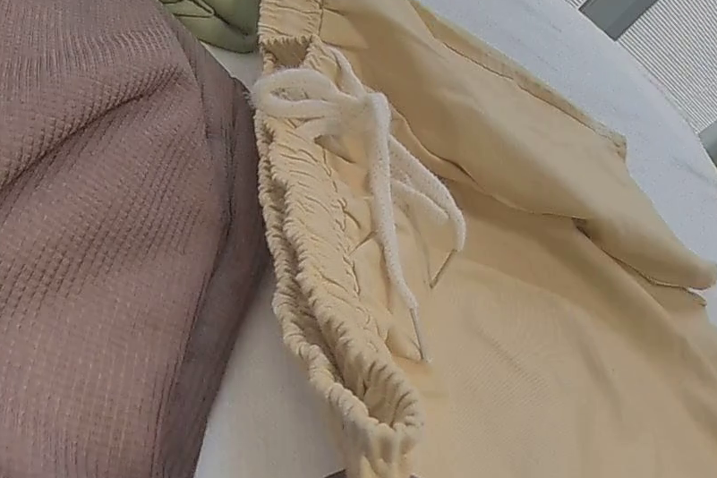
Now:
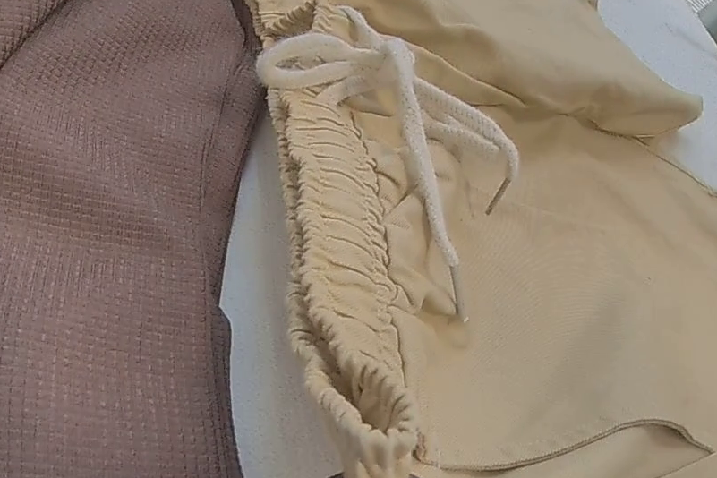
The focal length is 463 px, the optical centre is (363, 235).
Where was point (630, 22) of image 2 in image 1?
[643, 163]
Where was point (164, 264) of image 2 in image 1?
out of view
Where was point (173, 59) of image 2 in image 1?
[133, 270]
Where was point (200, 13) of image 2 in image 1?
[177, 200]
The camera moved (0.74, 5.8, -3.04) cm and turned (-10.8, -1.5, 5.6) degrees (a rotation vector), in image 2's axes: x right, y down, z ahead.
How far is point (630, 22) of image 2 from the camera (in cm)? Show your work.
Same point in image 1: (643, 163)
Lens distortion: too large to triangulate
Estimated depth ≈ 56.7 cm
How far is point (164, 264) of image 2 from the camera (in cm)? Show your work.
Same point in image 1: out of view, so can't triangulate
Estimated depth ≈ 12.8 cm
